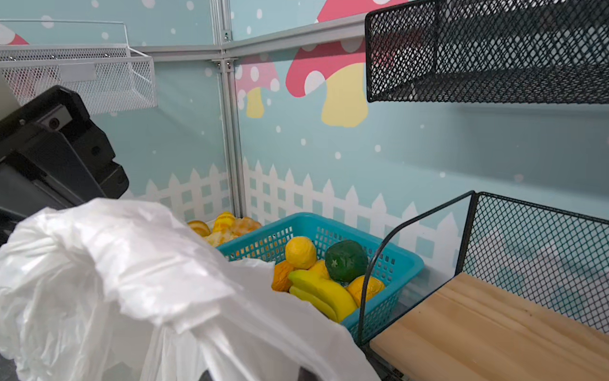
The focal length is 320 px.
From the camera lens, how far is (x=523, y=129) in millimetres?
443

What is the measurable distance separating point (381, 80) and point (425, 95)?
5.5cm

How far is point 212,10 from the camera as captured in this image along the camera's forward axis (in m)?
0.77

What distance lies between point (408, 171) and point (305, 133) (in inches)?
9.34

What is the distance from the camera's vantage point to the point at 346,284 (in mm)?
533

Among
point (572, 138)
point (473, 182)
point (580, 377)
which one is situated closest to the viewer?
point (580, 377)

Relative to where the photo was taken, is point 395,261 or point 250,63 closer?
point 395,261

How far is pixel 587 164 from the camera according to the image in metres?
0.41

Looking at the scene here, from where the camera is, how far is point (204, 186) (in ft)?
2.81

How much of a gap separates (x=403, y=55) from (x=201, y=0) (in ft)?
1.96

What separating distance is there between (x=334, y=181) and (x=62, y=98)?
547 millimetres

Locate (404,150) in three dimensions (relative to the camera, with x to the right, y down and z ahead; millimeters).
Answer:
(158, -60, 558)

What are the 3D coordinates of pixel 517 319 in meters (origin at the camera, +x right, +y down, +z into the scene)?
(0.178, 0.104, 0.296)

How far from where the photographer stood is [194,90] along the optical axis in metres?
0.78

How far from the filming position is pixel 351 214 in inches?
26.13

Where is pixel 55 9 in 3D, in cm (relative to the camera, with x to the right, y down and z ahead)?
(-47.2, -32.0, 55.7)

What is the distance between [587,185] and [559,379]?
0.845 feet

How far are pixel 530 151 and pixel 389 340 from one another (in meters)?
0.32

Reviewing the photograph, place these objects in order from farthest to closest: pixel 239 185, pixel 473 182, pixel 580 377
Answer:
pixel 239 185, pixel 473 182, pixel 580 377

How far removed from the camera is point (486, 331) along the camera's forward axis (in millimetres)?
282

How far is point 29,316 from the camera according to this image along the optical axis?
3.86 inches

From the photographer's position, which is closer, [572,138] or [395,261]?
[572,138]

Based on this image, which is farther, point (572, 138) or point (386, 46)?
point (572, 138)
